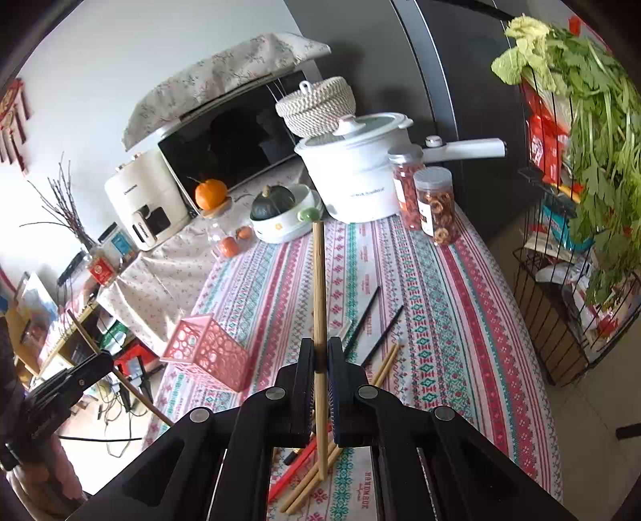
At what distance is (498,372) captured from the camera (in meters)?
0.202

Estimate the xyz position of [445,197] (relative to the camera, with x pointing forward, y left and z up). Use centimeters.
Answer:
(31.1, -17.9, 12.2)

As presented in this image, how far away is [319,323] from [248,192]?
0.673 meters

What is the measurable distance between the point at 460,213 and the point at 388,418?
0.456 meters

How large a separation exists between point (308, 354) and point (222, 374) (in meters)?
0.248

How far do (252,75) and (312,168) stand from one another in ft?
1.145

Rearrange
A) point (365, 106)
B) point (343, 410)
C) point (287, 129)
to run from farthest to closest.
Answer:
1. point (365, 106)
2. point (287, 129)
3. point (343, 410)

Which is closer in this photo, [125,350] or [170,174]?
[170,174]

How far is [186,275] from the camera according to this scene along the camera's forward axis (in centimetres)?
75.1

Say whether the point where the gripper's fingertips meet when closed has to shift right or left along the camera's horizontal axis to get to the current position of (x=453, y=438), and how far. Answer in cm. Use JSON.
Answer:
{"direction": "right", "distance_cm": 3.7}

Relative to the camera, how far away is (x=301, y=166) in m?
0.704

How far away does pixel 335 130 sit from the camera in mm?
439

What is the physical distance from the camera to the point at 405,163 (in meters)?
0.334

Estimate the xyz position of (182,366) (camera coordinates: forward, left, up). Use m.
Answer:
(0.278, 0.188, -0.114)

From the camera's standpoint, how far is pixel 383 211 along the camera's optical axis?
0.447 meters

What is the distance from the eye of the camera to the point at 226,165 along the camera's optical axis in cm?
59.2

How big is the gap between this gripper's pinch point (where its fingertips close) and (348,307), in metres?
0.234

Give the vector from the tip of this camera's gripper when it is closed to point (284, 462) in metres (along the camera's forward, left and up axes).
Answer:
(0.092, 0.044, -0.166)

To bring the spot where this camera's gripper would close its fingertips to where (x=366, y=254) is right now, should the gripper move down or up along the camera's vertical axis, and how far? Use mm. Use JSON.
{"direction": "up", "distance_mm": 85}

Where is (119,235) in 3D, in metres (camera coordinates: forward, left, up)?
(0.616, 0.685, 0.156)

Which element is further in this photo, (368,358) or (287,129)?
(287,129)

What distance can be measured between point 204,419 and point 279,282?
401 millimetres

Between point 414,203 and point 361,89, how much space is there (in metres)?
0.541

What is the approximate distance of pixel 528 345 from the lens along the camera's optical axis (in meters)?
0.208

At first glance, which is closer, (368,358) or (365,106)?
(368,358)

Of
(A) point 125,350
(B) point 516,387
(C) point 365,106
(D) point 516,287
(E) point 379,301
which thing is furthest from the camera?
(A) point 125,350

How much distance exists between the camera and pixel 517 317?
23.7cm
